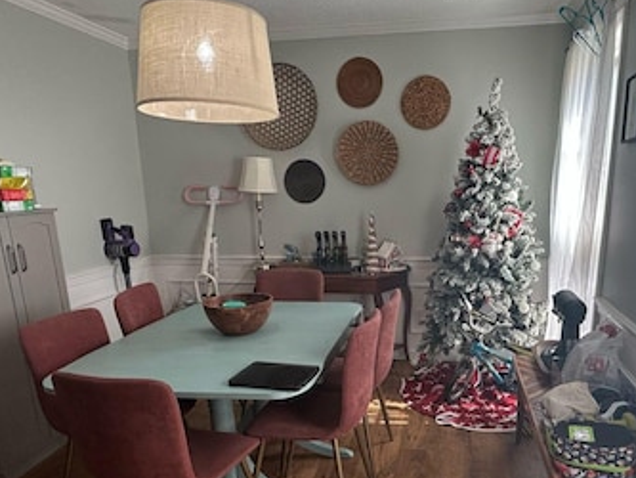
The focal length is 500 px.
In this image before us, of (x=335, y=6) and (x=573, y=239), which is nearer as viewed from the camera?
(x=573, y=239)

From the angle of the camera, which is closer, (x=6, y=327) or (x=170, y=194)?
(x=6, y=327)

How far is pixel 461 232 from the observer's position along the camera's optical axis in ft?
10.4

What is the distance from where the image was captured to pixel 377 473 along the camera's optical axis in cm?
239

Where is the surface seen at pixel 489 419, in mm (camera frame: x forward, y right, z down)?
(2858, 1079, 1129)

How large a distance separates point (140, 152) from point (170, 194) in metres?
0.42

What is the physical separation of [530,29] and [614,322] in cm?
245

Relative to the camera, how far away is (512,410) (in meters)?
2.96

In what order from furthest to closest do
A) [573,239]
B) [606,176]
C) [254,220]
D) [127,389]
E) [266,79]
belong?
[254,220] → [573,239] → [606,176] → [266,79] → [127,389]

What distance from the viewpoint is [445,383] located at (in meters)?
3.39

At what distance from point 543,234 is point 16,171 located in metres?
3.47

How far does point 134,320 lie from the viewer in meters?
2.72

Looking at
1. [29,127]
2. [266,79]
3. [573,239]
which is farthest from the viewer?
[29,127]

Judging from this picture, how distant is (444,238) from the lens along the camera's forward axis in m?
3.55

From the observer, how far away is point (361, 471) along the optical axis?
2.43m

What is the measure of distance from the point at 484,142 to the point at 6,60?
291 cm

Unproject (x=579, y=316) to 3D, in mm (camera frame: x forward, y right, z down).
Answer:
(2288, 1304, 387)

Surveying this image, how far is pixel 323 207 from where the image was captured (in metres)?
4.20

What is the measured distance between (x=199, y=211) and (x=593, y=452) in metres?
3.69

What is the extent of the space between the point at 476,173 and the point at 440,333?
109 centimetres

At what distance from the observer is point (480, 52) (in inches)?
149

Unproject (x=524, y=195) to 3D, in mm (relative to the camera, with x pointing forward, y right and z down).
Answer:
(3336, 1436, -280)
